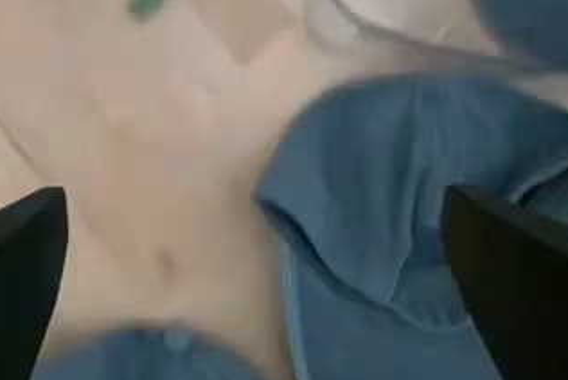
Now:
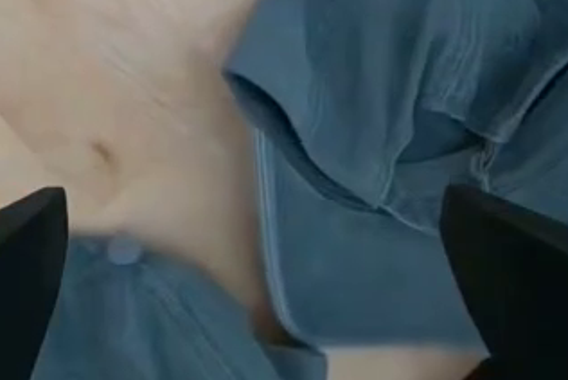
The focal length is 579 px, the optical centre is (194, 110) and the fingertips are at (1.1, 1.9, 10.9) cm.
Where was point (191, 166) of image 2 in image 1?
[232, 272]
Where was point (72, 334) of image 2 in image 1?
out of view
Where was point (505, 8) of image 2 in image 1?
[479, 143]
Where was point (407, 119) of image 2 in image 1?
[406, 234]
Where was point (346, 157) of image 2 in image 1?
[356, 265]
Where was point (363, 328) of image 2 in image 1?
out of view
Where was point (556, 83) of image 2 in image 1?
[527, 203]
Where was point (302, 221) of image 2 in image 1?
[322, 319]
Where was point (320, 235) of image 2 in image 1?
[338, 330]
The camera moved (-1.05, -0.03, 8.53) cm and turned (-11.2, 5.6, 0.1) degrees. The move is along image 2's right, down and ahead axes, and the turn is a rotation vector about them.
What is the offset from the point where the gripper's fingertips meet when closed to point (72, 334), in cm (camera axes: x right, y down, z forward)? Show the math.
Match in image 1: out of view, so can't triangulate
Depth by eye ≈ 26.8 cm
Right of the camera = (x − centre x) × depth / focal length = (72 − 194) × 26.8 / 579 = -5.6 cm
Down from the camera = (y − centre y) × depth / focal length = (334 − 110) × 26.8 / 579 = 10.4 cm
Offset = (right, down, depth) − fingertips = (-5.6, 10.4, 26.8) − (1.1, 1.9, 10.9) = (-6.7, 8.5, 15.9) cm
Between the fingers? no
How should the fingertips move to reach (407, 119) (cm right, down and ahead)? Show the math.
Match in image 1: (406, 234)
Lens distortion: small
With the camera's turn undone = (406, 234) rotated by (11.2, -5.6, -0.1) degrees = (340, 117)
Disparity in x = 340 − 407 = -67 px
Pixels from centre = 340 − 194 = 146 px
Depth = (focal length × move right − pixels from centre × move ahead) / disparity = (579 × (-1.05) − 146 × 8.53) / (-67) = (-607.95 − 1245.38) / (-67) = -1853.33 / (-67) = 27.7 cm
Right of the camera = (x − centre x) × depth / focal length = (407 − 194) × 27.7 / 579 = 10.2 cm
Down from the camera = (y − centre y) × depth / focal length = (119 − 110) × 27.7 / 579 = 0.4 cm
Offset = (right, down, depth) − fingertips = (10.2, 0.4, 27.7) − (1.1, 1.9, 10.9) = (9.1, -1.5, 16.8) cm
Between the fingers? no
